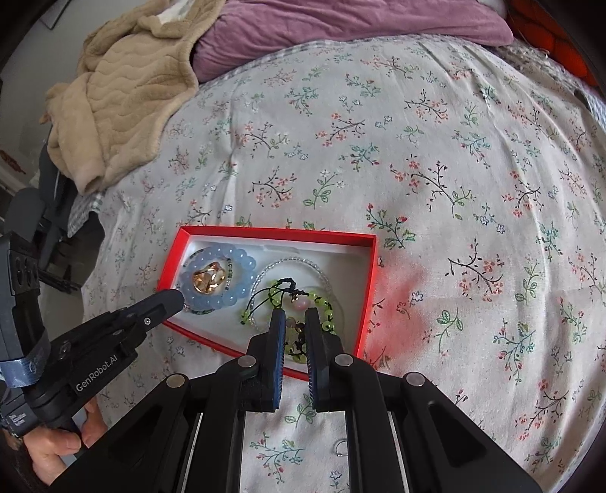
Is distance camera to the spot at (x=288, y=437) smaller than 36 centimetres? Yes
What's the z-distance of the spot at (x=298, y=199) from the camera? The camera is separated from the spot at (x=298, y=199) by 23.1 centimetres.
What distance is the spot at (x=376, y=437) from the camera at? The spot at (x=376, y=437) appears at a camera distance of 4.2 centimetres.
